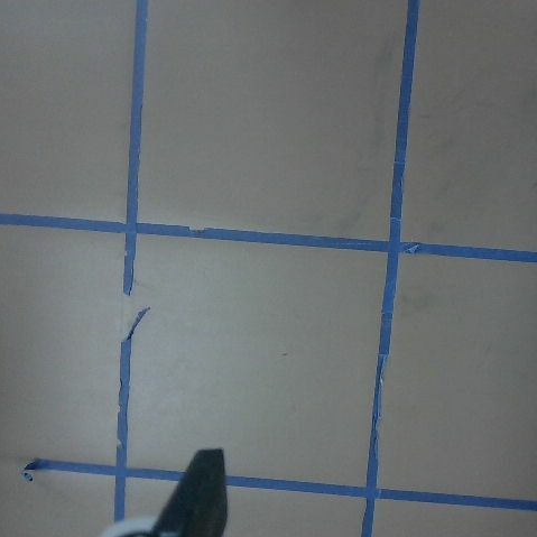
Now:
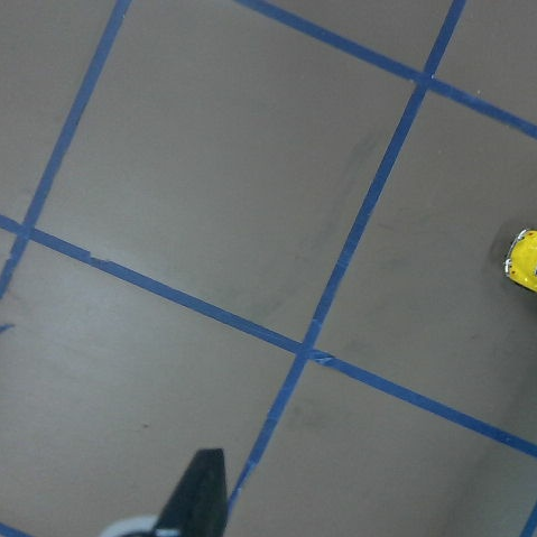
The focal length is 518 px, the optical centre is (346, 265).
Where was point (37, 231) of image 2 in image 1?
[140, 224]
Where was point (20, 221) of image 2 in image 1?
[124, 221]
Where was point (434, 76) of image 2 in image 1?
out of view
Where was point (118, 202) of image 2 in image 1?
[197, 176]
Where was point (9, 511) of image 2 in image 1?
hidden
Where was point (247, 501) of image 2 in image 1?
[389, 389]
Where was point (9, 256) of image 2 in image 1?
[125, 252]
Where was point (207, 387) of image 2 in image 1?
[324, 305]
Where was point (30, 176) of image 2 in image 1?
[119, 181]
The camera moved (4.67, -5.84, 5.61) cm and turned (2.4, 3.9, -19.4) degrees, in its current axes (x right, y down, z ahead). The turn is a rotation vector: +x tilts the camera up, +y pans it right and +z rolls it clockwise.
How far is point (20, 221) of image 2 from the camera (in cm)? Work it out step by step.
Match in image 1: (124, 221)
Lens distortion: small
With the camera's turn undone = (124, 221) rotated by (-2.4, -3.9, 19.4) degrees = (108, 162)
Shift in x = 108 - 20 = 88 px
Pixels from centre = 108 - 346 = -238 px
Depth = (focal length × move right - pixels from centre × move ahead) / shift = (518 × 4.67 - (-238) × 5.61) / 88 = (2419.06 - (-1335.18)) / 88 = 3754.24 / 88 = 42.7 cm
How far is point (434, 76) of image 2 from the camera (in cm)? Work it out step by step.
Match in image 1: out of view, so can't triangulate
Depth ≈ 42.0 cm
